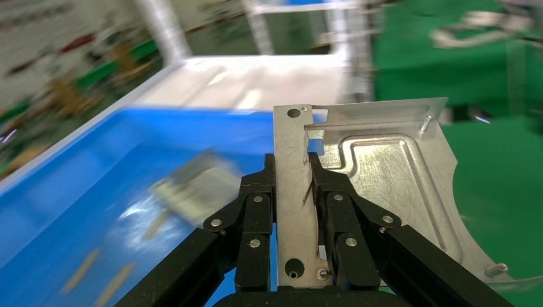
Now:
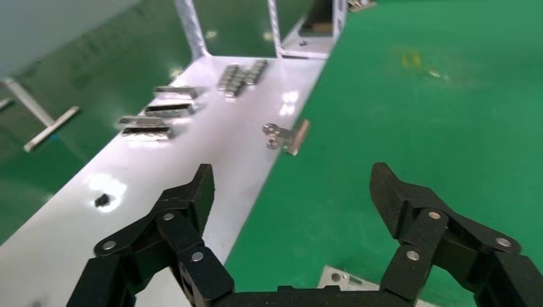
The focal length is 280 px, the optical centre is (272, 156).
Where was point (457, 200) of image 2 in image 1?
out of view
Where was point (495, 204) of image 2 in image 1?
out of view
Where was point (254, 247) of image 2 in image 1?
out of view
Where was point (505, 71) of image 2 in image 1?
[529, 217]
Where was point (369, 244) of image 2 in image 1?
out of view
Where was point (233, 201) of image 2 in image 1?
out of view
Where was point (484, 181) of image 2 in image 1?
out of view
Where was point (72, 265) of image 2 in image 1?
out of view
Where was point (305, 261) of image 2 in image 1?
out of view
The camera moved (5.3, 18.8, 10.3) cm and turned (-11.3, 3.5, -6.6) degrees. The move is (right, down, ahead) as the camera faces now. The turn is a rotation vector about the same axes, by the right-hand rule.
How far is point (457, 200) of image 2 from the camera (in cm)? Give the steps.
Same point in image 1: out of view, so can't triangulate
Depth ~ 29.1 cm
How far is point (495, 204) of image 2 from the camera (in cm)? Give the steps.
Same point in image 1: out of view, so can't triangulate
Depth ~ 28.2 cm
